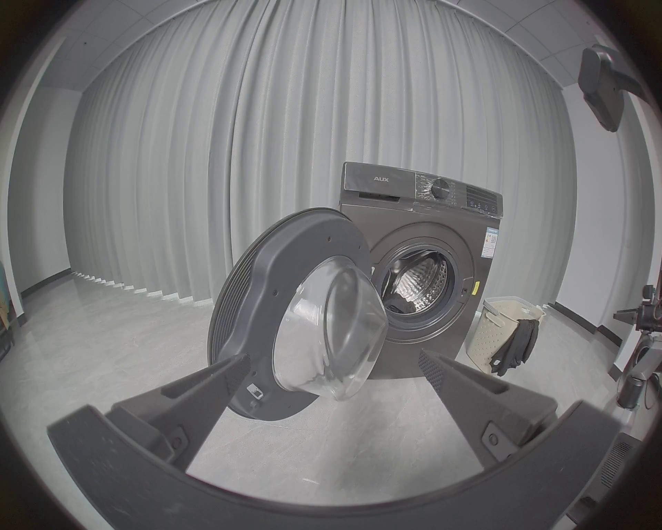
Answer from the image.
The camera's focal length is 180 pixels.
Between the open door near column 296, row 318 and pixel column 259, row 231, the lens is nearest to the open door near column 296, row 318.
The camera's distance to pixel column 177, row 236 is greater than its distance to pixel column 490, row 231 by 530 millimeters.
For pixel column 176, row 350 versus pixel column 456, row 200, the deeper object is pixel column 176, row 350.
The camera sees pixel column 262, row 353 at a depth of 220 millimeters.
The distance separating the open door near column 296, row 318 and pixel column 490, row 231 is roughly 702 millimeters.
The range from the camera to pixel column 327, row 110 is 835 millimeters.
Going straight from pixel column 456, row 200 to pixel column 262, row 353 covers 640 millimeters.
